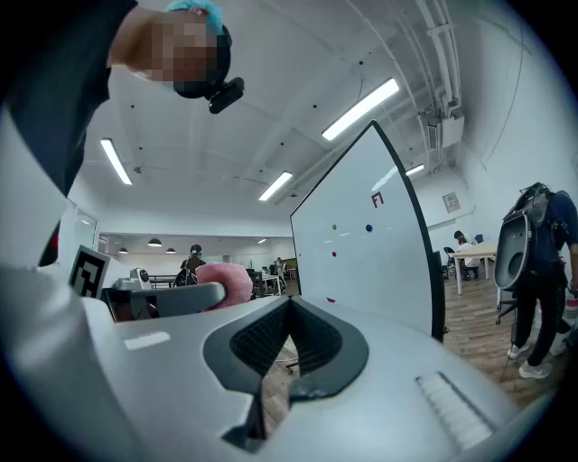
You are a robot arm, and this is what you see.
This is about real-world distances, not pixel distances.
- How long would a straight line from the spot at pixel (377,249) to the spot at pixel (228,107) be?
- 2.85 m
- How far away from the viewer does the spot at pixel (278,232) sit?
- 4.84 m
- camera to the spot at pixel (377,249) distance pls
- 0.50 m
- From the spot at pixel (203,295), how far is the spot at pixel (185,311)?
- 0.03 m
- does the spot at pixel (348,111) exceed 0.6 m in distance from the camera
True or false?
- true
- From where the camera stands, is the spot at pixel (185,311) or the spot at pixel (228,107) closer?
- the spot at pixel (185,311)
